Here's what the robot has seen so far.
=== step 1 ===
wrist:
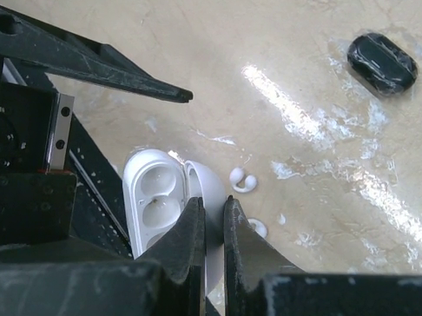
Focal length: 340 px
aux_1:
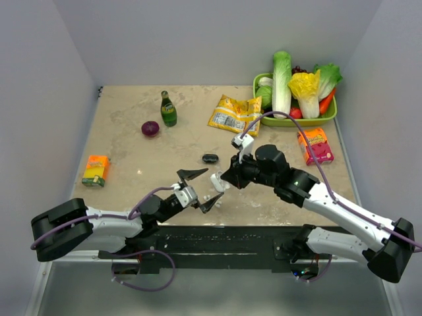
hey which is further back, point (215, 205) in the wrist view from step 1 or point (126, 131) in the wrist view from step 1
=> Point (126, 131) in the wrist view from step 1.
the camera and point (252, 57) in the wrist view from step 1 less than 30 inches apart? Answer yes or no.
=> Yes.
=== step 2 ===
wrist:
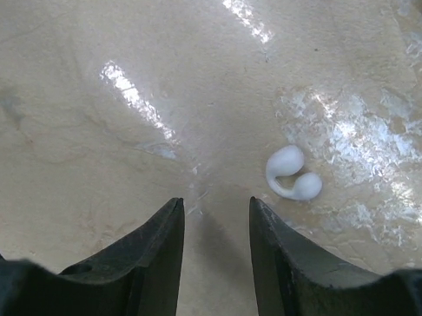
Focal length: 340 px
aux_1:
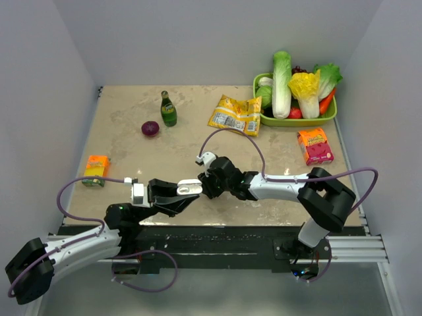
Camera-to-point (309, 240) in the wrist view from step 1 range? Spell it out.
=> Twelve inches.
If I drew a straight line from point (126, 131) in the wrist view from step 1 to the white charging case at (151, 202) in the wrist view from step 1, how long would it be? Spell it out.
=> Eleven inches.
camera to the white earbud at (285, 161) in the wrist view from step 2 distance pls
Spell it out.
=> Seven inches.
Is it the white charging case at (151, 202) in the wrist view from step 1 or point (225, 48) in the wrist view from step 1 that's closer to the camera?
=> The white charging case at (151, 202) in the wrist view from step 1.
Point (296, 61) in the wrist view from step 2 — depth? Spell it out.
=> Six inches.
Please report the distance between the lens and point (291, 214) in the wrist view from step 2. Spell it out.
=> Seven inches.
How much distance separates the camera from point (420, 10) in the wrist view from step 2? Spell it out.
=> Six inches.
